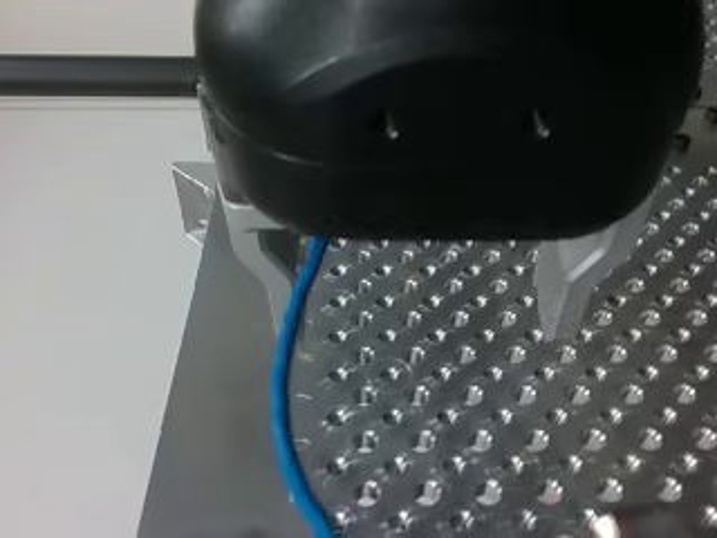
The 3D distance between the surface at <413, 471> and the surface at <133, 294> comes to 17.5 cm.
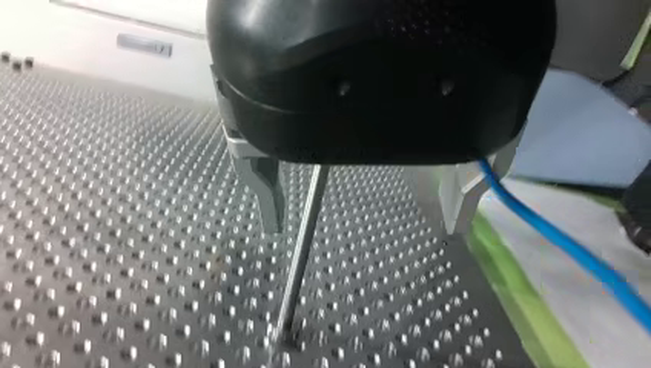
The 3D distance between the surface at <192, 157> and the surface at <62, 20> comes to 78.9 cm.
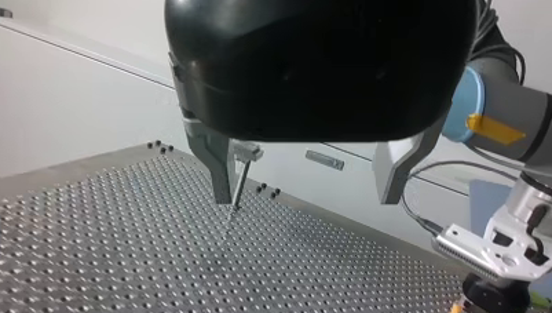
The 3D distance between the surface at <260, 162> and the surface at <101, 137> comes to 58.4 cm.
